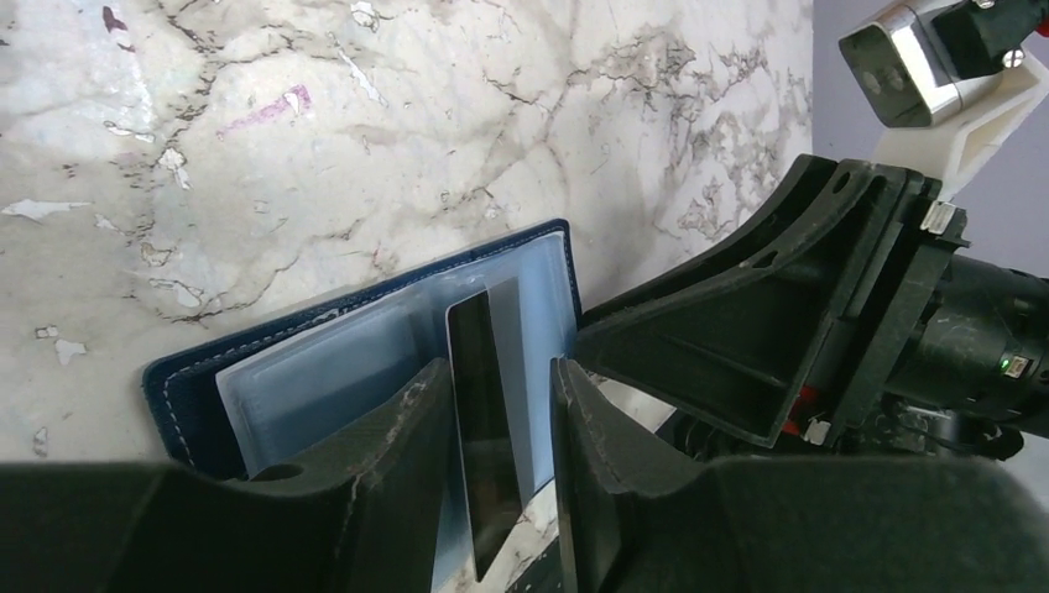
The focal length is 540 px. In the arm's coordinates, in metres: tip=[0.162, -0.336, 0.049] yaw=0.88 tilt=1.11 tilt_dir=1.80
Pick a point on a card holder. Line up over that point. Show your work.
Card holder: pixel (187, 398)
Going straight down, the gripper lands at: (417, 355)
Gap right in the image ≈ -0.066 m
Gap up in the image ≈ 0.000 m
Image right, in the arm's axes = (cos(yaw), sin(yaw)) = (cos(0.88), sin(0.88)) = (0.637, 0.771)
Image up, in the arm's axes = (-sin(yaw), cos(yaw)) = (-0.771, 0.637)
Move = gap right * image right + gap up * image up = -0.066 * (0.637, 0.771) + 0.000 * (-0.771, 0.637) = (-0.042, -0.051) m
New position = tip + move = (0.162, -0.336) + (-0.042, -0.051) = (0.120, -0.387) m
Distance to move = sqrt((-0.042)^2 + (-0.051)^2) = 0.066 m
Lined up already (within 0.02 m)? 0.066 >= 0.02, so no
